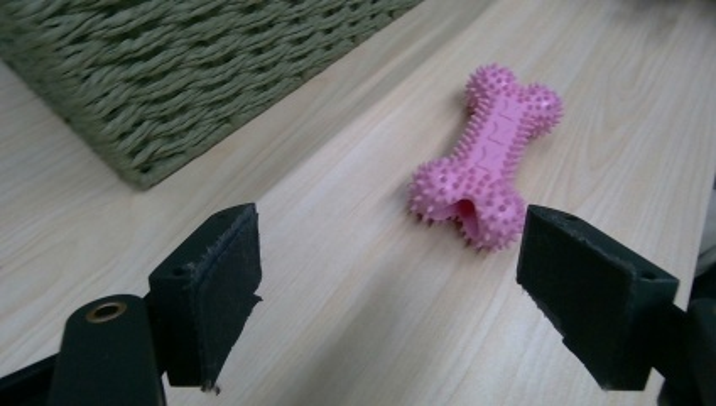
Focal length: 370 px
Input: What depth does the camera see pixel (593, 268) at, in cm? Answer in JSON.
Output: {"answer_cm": 7.3}
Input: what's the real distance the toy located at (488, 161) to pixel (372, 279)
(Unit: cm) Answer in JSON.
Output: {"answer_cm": 8.1}
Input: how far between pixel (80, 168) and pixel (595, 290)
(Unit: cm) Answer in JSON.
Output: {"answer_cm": 22.2}
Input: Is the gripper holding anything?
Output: No, the gripper is open and empty.
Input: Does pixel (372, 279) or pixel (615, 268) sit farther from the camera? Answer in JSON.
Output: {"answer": "pixel (372, 279)"}
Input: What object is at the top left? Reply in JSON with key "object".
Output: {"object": "green woven basket"}
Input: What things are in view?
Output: A pink spiky bone-shaped toy, a green woven basket, a pale wooden tabletop and the black gripper fingers are in view.
